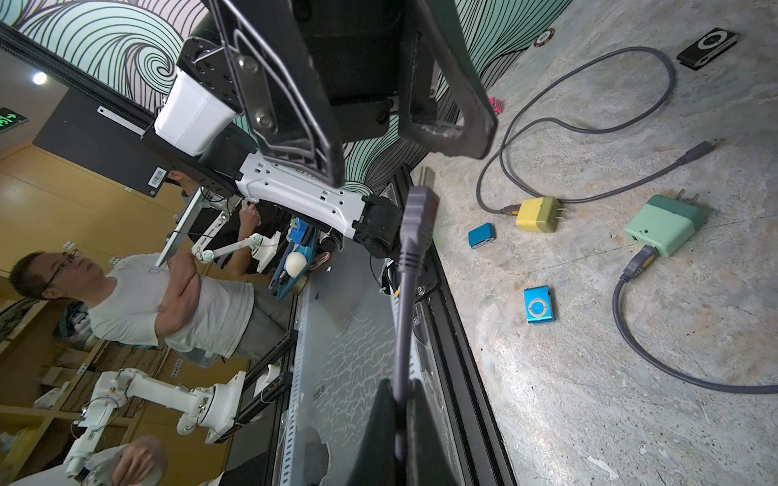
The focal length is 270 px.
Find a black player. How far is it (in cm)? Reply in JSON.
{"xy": [708, 46], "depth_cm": 31.7}
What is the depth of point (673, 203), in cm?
26.6
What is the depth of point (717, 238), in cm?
25.2
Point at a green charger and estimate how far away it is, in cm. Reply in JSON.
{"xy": [665, 230], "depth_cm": 26.0}
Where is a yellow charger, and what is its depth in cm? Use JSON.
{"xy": [539, 215], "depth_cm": 36.2}
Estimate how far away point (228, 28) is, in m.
0.095
